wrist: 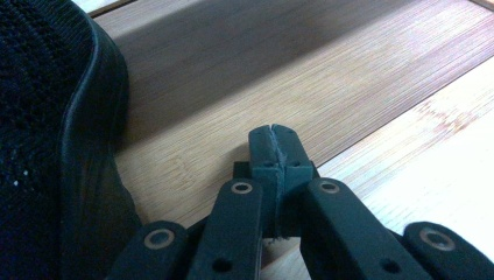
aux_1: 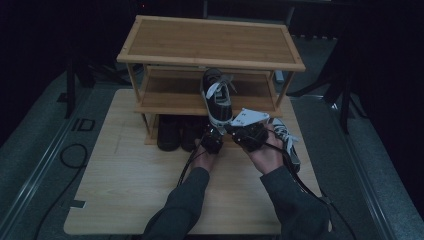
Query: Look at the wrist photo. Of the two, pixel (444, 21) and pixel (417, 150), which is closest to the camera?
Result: That's pixel (417, 150).
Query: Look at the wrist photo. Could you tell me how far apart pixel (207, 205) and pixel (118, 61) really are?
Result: About 101mm apart.
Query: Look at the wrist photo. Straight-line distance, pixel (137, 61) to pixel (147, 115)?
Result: Roughly 47mm.
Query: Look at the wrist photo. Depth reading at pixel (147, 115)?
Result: Estimated at 141mm.
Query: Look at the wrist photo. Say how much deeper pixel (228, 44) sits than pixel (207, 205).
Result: Around 51mm, I think.
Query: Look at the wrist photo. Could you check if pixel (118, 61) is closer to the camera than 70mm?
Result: No.
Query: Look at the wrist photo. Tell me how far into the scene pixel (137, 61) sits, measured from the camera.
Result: Estimated at 165mm.
